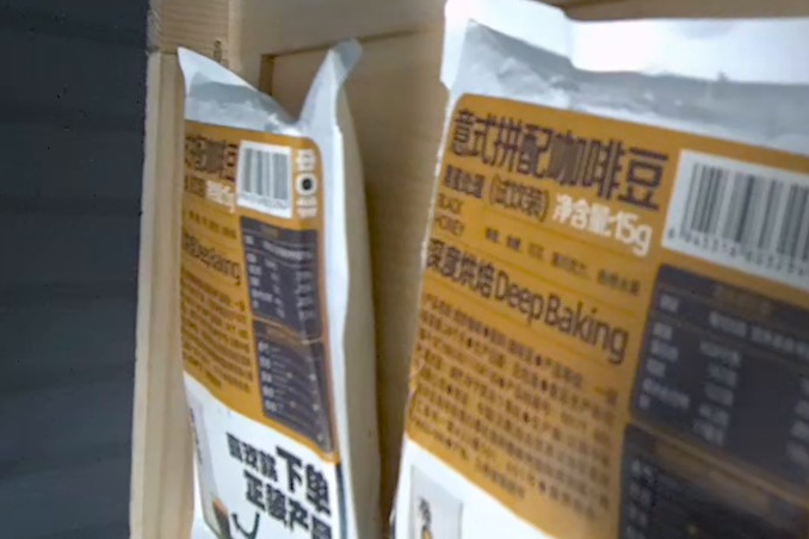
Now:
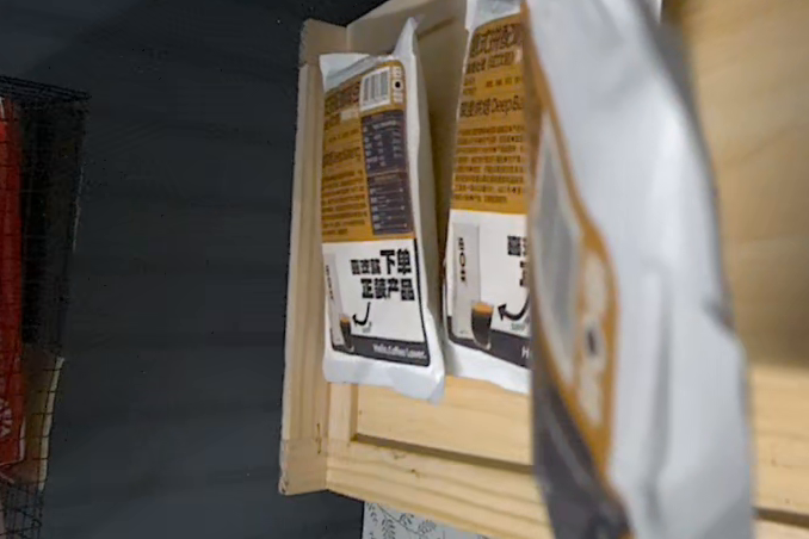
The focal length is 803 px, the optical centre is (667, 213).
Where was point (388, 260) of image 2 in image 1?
[290, 471]
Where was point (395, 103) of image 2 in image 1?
[302, 217]
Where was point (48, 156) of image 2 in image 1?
out of view
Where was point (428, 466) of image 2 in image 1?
out of view
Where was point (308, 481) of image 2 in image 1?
out of view
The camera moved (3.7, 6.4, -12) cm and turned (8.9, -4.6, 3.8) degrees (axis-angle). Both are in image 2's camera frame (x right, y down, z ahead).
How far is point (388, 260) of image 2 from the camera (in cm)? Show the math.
In image 1: (290, 471)
Lens distortion: small, but non-square pixels can throw off triangulation
Depth ≈ 27.9 cm
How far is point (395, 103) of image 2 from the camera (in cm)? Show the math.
In image 1: (302, 217)
Lens distortion: small
Corrected for the turn = (302, 217) rotated by (-8.9, 4.6, -3.8) degrees = (378, 362)
Disparity in y = 362 - 103 = 259 px
Pixels from centre = 362 - 213 = 149 px
Depth = (focal length * move down - pixels from centre * move ahead) / disparity = (803 * 6.4 - 149 * (-12)) / 259 = (5139.2 - (-1788)) / 259 = 6927.2 / 259 = 26.7 cm
